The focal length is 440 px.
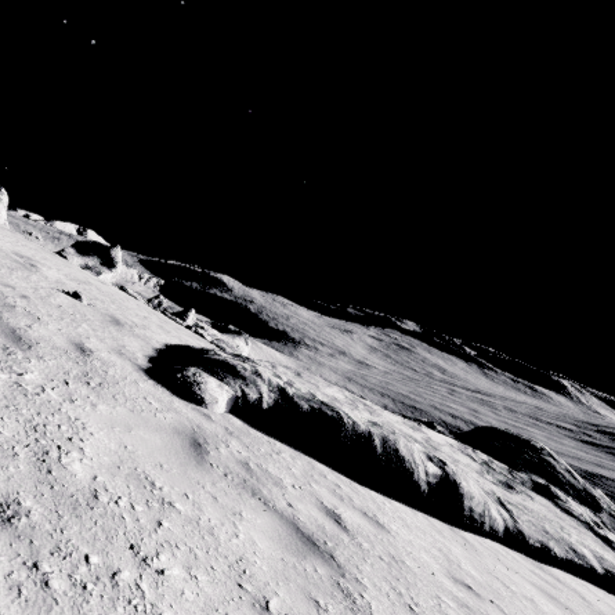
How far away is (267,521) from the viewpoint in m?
4.39

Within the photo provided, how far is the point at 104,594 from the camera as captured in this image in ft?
7.84

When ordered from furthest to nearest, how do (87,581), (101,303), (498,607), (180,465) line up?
(101,303) > (498,607) > (180,465) > (87,581)

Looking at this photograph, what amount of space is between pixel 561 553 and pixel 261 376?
868 cm

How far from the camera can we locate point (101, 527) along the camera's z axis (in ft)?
9.48

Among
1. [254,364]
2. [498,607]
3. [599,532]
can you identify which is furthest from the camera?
[599,532]

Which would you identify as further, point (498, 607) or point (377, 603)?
point (498, 607)

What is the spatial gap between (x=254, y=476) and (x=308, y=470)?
1760 millimetres

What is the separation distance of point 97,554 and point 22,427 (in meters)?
1.40

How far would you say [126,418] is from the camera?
482cm

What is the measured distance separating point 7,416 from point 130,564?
1.68 m

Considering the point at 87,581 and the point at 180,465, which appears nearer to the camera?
the point at 87,581

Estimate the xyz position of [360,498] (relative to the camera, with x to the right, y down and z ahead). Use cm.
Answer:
(81, 302, 708)

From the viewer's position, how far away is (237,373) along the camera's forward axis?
8396 millimetres

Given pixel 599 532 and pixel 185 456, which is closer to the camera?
pixel 185 456

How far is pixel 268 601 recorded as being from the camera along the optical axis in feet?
10.4

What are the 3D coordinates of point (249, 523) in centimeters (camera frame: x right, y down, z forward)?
(-55, 201, 414)

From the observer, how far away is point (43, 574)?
89.9 inches

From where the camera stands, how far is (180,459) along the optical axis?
4.60m

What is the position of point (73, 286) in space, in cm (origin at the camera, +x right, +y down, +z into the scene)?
(-623, -54, 1148)

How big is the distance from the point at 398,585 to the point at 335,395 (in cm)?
1187

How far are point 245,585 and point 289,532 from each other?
51.2 inches

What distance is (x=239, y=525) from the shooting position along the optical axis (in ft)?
13.1
